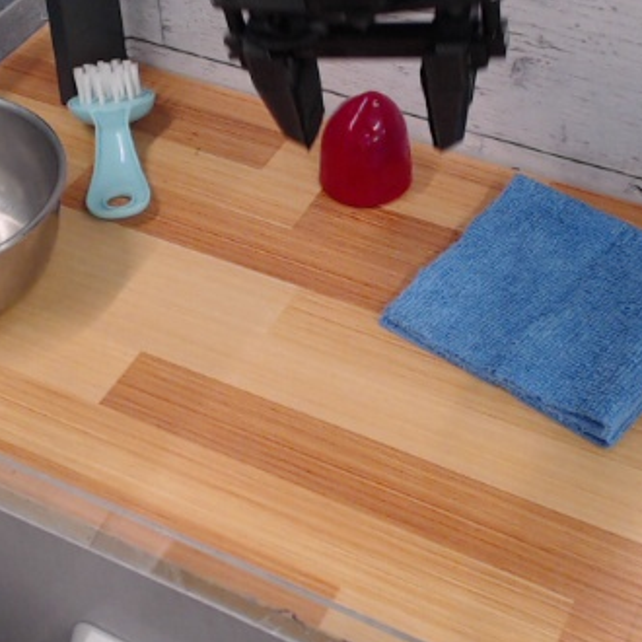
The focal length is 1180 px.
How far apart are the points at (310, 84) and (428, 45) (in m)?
0.061
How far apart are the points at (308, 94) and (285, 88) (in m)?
0.021
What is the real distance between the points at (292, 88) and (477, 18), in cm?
7.0
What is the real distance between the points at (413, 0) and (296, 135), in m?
0.079
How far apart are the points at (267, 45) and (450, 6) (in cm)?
6.7
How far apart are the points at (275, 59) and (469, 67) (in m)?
0.068
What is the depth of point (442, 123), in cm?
42.7
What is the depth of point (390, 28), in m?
0.414
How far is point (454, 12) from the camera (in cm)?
40.1
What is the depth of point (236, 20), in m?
0.424
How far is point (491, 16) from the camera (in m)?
0.395
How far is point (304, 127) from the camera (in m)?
0.447
